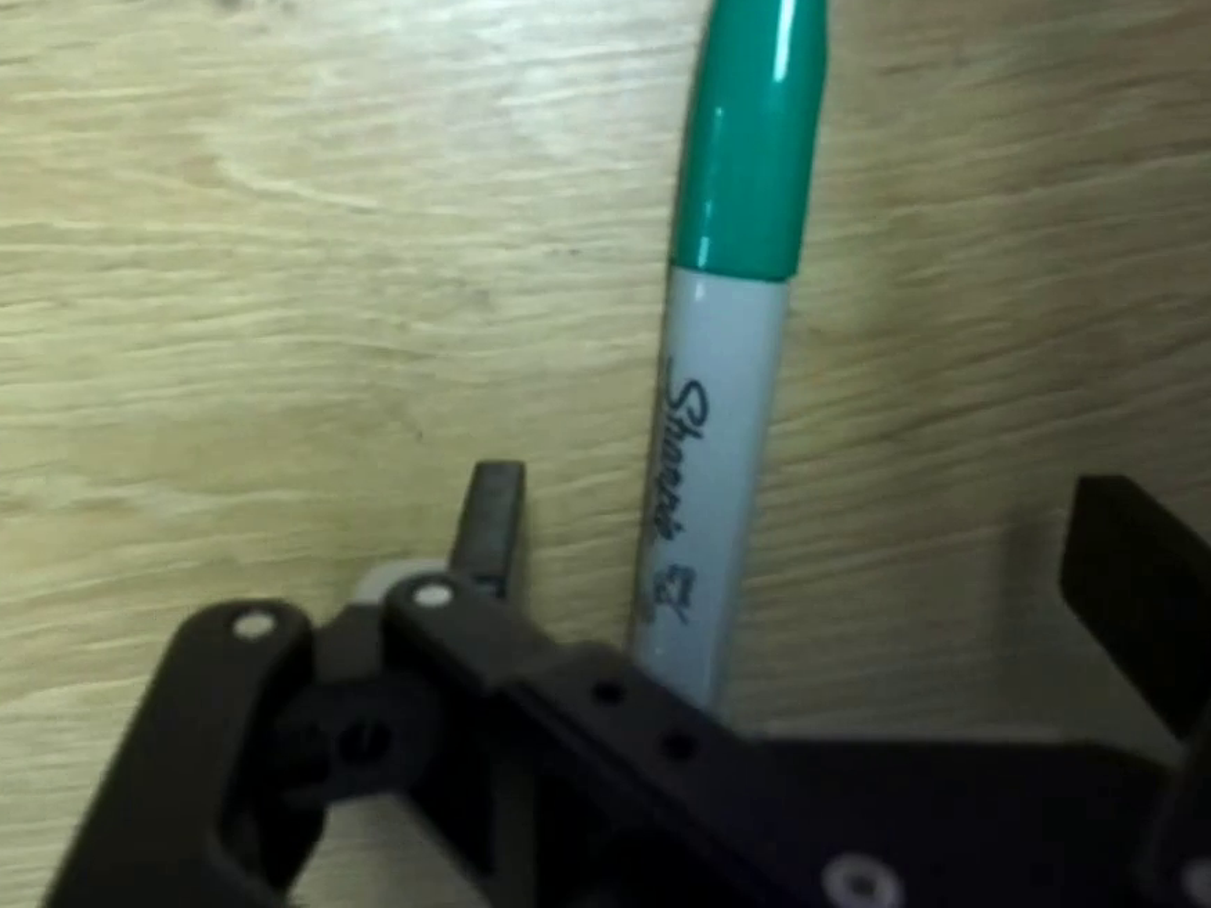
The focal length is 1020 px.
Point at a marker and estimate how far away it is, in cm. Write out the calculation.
Pixel: (764, 54)
Endpoints: (668, 303), (783, 320)
Size in the image = √((783 − 668)² + (320 − 303)²) = 116 px
Physical size ≈ 1.9 cm
Distance from the camera = focal length × physical size / size in the image = 1020 × 1.9 / 116 = 16.7 cm
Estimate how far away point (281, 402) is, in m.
0.180
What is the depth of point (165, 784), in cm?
8.6
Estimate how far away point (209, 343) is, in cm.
17.7
